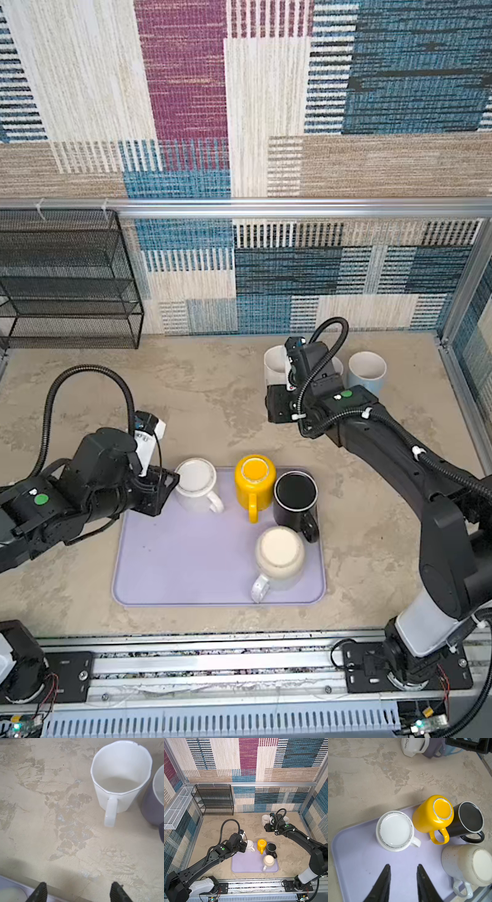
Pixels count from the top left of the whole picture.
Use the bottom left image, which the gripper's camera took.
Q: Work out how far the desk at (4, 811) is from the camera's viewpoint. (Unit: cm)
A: 33.3
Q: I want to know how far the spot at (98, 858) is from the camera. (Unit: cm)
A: 24.8
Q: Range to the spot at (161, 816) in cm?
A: 18.8
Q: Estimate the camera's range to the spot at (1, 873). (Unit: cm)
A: 28.2
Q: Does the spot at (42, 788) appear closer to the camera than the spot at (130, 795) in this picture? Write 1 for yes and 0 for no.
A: 0
